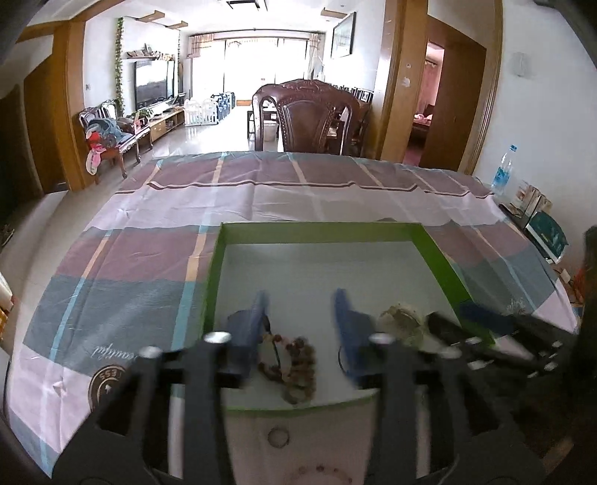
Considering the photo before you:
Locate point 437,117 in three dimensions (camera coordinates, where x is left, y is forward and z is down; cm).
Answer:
(-195.4, 248.9, -168.0)

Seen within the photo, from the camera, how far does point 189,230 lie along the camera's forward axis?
35.5 centimetres

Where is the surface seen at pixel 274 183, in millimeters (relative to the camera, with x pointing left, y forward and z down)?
(54, 503, -119)

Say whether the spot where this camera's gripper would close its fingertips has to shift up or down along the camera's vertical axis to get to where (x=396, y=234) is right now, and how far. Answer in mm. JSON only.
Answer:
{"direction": "up", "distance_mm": 38}

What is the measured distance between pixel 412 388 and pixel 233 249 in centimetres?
26.0

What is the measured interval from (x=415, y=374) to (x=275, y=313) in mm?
206

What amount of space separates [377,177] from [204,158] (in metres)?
0.494

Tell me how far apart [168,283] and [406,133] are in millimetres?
2365

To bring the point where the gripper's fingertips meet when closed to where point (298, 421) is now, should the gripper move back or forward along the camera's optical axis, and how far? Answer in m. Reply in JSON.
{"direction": "forward", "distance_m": 0.033}

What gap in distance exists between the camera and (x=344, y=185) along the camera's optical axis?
1.729ft

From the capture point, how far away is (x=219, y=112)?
12.882 feet

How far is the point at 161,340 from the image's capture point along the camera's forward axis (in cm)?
20.7

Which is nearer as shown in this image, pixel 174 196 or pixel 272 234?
pixel 272 234

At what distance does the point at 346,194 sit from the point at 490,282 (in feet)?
1.178

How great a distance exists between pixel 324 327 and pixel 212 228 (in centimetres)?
24.3

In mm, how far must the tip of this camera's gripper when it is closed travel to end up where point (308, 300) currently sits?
148

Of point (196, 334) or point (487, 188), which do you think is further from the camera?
point (487, 188)

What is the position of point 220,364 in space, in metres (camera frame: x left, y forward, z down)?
(0.028, 0.069, 0.045)

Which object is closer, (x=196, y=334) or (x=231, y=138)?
(x=196, y=334)

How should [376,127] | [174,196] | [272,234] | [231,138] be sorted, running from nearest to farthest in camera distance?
1. [272,234]
2. [174,196]
3. [376,127]
4. [231,138]

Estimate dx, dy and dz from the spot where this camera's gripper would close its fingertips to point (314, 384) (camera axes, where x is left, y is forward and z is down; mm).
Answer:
(-15, 58, 109)

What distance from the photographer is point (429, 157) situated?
9.260 feet

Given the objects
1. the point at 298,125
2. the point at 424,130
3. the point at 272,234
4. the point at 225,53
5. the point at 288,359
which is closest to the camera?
the point at 288,359

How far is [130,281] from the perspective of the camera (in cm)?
25.9

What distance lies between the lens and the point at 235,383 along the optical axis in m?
0.067

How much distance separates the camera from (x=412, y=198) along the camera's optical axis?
521 millimetres

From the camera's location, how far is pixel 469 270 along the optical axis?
1.090ft
